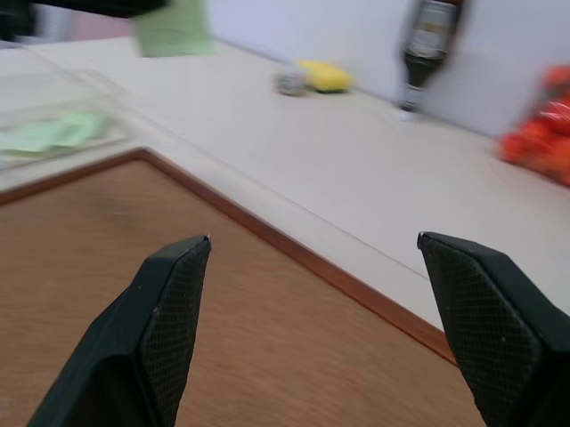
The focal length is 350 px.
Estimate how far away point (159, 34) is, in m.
0.223
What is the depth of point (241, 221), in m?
0.294
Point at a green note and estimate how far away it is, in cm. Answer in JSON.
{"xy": [173, 30], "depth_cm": 22.5}
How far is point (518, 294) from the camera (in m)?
0.065
